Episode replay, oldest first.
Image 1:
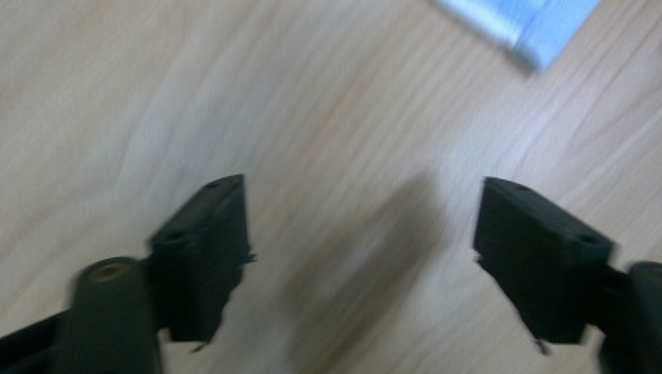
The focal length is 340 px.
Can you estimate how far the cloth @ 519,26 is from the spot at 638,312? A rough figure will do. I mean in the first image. 11 cm
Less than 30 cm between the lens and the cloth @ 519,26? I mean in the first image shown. yes
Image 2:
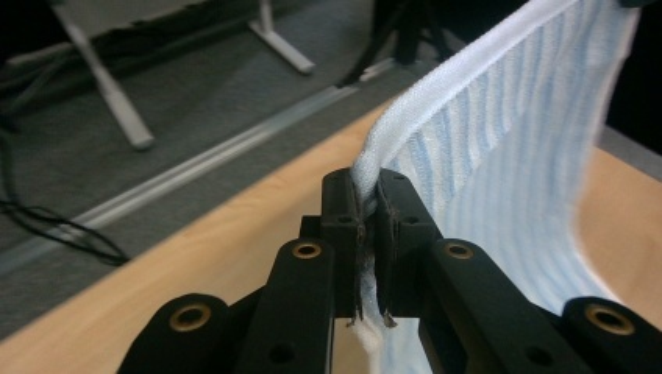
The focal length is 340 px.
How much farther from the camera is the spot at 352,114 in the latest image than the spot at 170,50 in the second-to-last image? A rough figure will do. 133 cm
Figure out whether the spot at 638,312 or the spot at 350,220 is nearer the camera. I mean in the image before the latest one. the spot at 638,312
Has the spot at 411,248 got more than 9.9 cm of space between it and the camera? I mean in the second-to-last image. yes
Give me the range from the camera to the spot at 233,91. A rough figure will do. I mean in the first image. 13 cm
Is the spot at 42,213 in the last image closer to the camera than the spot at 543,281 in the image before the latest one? no
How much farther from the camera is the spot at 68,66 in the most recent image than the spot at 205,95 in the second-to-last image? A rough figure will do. 151 cm
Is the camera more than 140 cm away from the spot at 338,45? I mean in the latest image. yes
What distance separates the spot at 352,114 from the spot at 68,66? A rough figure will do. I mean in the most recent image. 142 cm
